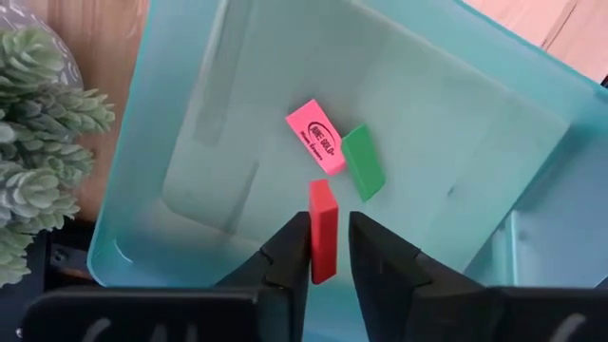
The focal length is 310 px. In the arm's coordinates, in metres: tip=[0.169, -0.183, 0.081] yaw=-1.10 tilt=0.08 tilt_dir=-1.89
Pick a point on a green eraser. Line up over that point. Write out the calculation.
Green eraser: at (357, 147)
Where the gripper would land: (314, 147)
Gap right in the image ≈ 0.027 m
Gap up in the image ≈ 0.000 m
Image right, in the arm's axes = (cos(yaw), sin(yaw)) = (cos(-1.10), sin(-1.10)) = (0.454, -0.891)
Image up, in the arm's axes = (-sin(yaw), cos(yaw)) = (0.891, 0.454)
Move = gap right · image right + gap up · image up = 0.027 · (0.454, -0.891) + 0.000 · (0.891, 0.454) = (0.012, -0.024) m
Goal = tip + move = (0.169, -0.183) + (0.012, -0.024) = (0.181, -0.207) m
Length of the move = √(0.012² + (-0.024)²) = 0.027 m
Lined up before moving (within 0.02 m)? 0.027 ≥ 0.02, so no
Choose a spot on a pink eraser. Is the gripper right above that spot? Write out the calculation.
Pink eraser: at (309, 123)
Where the gripper would land: (314, 147)
Gap right in the image ≈ -0.003 m
Gap up in the image ≈ 0.015 m
Image right, in the arm's axes = (cos(yaw), sin(yaw)) = (cos(-1.10), sin(-1.10)) = (0.454, -0.891)
Image up, in the arm's axes = (-sin(yaw), cos(yaw)) = (0.891, 0.454)
Move = gap right · image right + gap up · image up = -0.003 · (0.454, -0.891) + 0.015 · (0.891, 0.454) = (0.012, 0.009) m
Goal = tip + move = (0.169, -0.183) + (0.012, 0.009) = (0.181, -0.174) m
Length of the move = √(0.012² + 0.009²) = 0.015 m
Lined up (within 0.02 m)? 0.015 < 0.02, so yes
